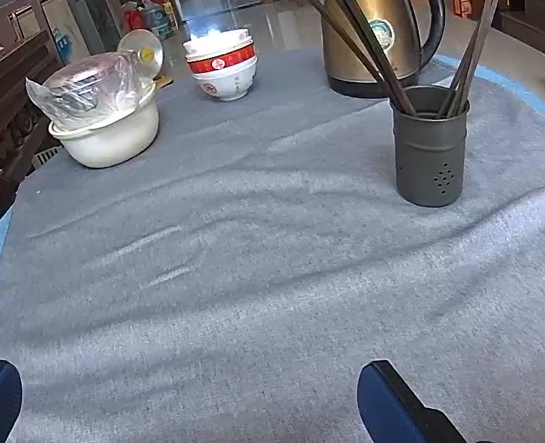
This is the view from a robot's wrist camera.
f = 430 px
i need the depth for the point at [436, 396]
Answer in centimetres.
The distance from the camera to the point at [436, 396] is 26.4 centimetres.
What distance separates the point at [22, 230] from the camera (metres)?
Along the camera's viewing axis, the point at [22, 230] is 0.517 metres out.
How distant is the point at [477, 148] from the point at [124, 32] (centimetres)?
In the real scene, the point at [124, 32] and the point at [477, 148] are separated by 370.1 centimetres, point to point.
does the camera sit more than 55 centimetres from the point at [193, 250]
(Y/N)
N
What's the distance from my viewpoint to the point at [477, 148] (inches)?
The distance between the lens and the point at [477, 148] is 18.8 inches.
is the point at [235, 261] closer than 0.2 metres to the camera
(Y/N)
N
